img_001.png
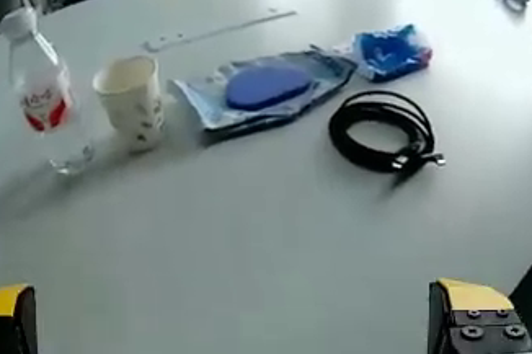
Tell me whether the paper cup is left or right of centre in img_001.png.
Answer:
Left.
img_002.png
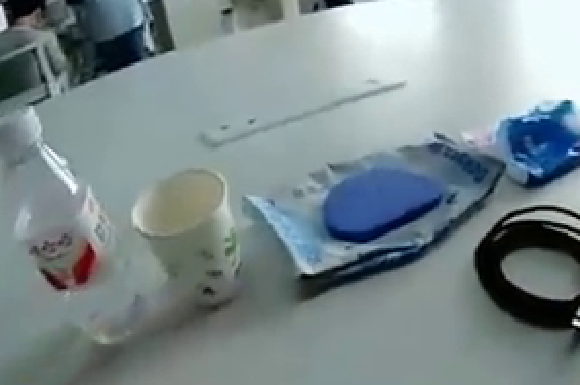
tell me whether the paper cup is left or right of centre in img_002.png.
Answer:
Left.
